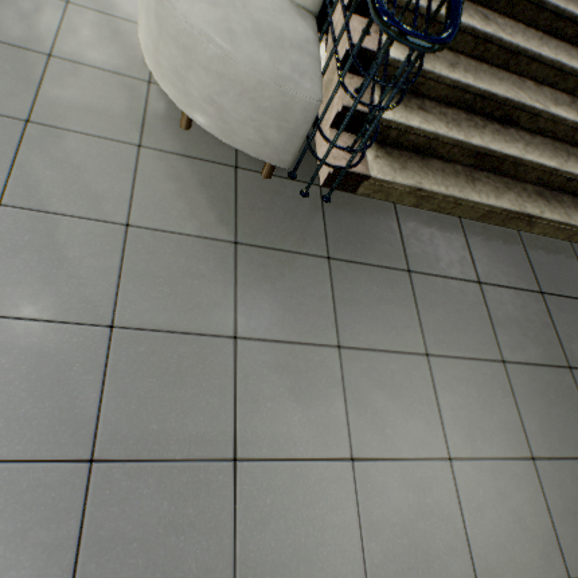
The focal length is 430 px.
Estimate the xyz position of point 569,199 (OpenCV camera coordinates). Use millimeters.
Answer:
(2007, -638, 3094)

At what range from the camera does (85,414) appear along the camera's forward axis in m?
1.52

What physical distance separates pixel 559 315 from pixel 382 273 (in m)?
1.28

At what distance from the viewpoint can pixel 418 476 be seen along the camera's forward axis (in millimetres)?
1851

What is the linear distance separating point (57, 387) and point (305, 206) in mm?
1501

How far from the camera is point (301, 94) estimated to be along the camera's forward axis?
6.26ft

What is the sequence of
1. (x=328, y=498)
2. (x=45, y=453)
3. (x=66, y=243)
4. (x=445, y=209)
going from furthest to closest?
(x=445, y=209)
(x=66, y=243)
(x=328, y=498)
(x=45, y=453)

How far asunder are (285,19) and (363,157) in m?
0.75

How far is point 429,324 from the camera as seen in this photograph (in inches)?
90.3

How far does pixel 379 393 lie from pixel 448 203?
4.53ft

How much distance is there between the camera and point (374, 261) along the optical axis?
7.79 feet

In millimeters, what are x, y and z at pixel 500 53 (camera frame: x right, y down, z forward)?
(1362, -1514, 2792)

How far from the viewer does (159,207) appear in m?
2.05

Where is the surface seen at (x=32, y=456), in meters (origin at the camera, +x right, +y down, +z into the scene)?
(-0.84, 0.55, 1.41)

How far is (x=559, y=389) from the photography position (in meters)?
2.40

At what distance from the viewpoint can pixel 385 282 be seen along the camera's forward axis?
2.33 meters

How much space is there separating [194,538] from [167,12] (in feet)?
6.97

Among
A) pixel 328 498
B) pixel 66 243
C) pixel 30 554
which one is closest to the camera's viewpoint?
pixel 30 554

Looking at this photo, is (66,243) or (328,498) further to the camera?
(66,243)

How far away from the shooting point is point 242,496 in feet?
5.15

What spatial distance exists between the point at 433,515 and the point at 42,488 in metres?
1.49

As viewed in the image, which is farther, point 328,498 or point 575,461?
point 575,461

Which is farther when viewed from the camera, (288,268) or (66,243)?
(288,268)
